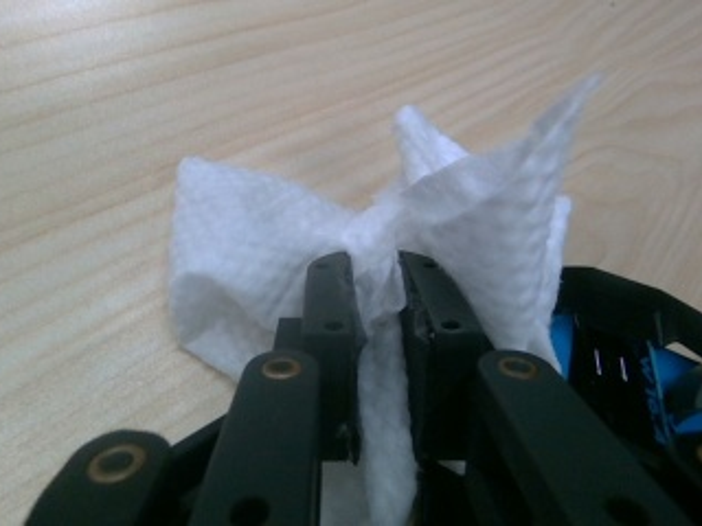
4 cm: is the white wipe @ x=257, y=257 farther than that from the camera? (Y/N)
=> Y.
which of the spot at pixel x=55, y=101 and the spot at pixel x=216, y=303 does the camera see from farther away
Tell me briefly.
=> The spot at pixel x=55, y=101 is more distant.
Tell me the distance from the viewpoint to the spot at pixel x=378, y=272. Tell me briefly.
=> It's 9.5 cm away.
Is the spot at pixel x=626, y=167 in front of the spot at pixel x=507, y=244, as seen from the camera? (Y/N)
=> N.
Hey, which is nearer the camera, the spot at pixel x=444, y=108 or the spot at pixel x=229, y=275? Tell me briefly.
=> The spot at pixel x=229, y=275 is the nearer one.
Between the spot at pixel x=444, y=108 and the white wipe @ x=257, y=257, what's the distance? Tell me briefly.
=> Around 10.0 cm, point to point.
